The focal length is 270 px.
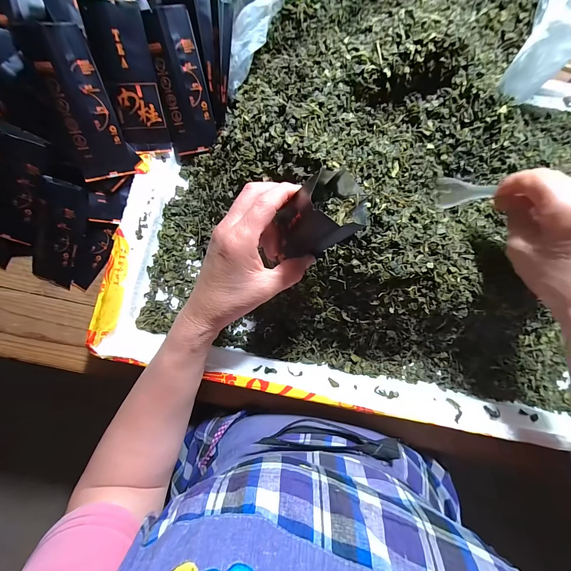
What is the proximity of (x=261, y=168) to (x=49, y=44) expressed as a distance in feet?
0.697

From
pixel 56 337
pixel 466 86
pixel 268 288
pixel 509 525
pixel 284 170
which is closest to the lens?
pixel 268 288

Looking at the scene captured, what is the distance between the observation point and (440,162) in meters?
0.309

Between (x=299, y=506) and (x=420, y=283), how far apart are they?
0.679 ft

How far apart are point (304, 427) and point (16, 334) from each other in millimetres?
374

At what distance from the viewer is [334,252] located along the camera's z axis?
0.855ft

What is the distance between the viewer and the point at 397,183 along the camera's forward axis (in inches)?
10.84

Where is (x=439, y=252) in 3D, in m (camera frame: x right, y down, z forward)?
(0.142, -0.031, 0.251)

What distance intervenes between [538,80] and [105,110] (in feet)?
1.497

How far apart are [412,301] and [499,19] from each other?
1.129 feet

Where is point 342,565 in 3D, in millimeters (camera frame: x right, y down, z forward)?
(32, 157, 154)

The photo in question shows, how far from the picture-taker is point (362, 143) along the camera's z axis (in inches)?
10.53

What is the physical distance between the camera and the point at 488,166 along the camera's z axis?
1.057ft

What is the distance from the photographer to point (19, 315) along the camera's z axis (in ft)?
1.098

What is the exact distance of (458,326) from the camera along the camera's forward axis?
303 millimetres

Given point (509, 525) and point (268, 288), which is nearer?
point (268, 288)

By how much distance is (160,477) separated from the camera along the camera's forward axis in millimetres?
262

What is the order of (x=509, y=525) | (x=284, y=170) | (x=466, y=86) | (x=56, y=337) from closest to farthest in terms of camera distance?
(x=284, y=170) → (x=466, y=86) → (x=56, y=337) → (x=509, y=525)

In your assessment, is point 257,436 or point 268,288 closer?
point 268,288

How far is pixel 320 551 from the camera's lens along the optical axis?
0.514ft

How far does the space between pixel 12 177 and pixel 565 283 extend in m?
0.535

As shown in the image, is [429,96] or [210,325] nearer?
[210,325]

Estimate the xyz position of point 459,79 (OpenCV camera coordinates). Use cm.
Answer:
(18.0, -21.3, 28.0)
